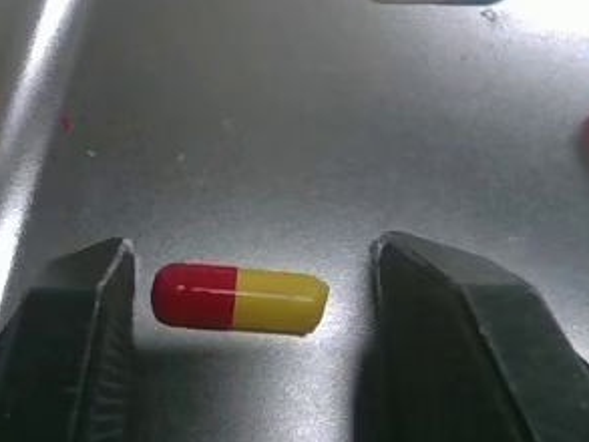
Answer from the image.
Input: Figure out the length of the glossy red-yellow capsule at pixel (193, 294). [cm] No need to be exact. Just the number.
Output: 2
